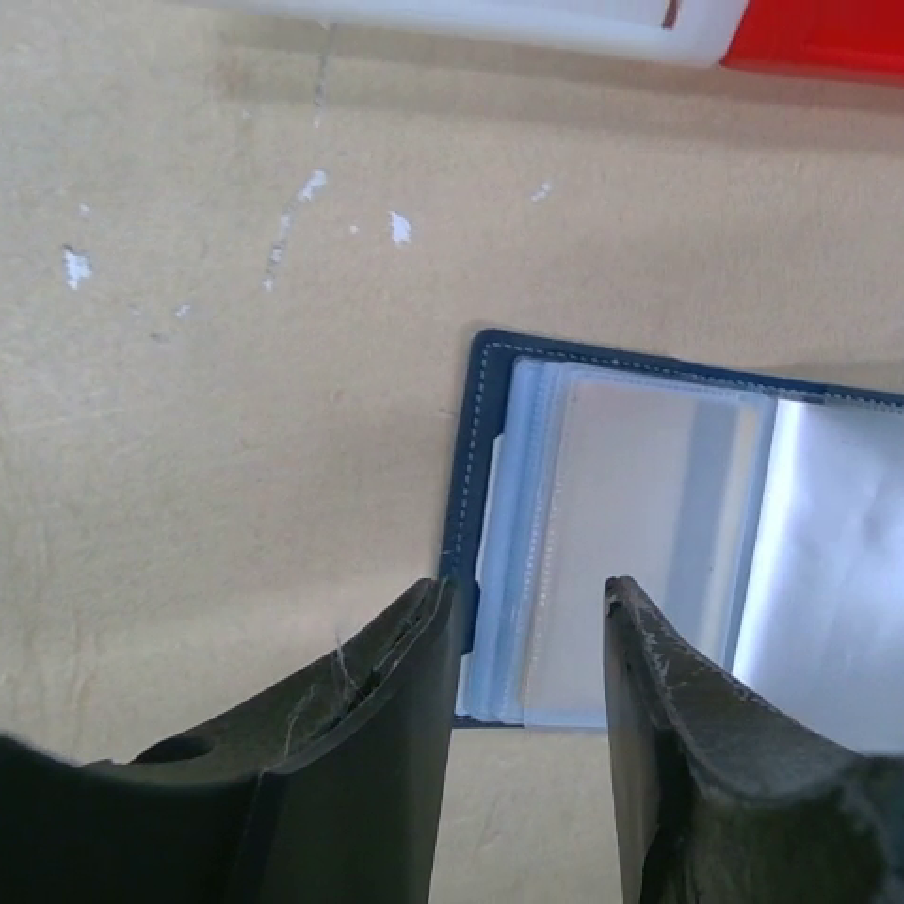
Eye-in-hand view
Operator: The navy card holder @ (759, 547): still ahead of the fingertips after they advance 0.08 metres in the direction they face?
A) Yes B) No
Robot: B
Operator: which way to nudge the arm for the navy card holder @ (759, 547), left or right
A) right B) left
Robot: A
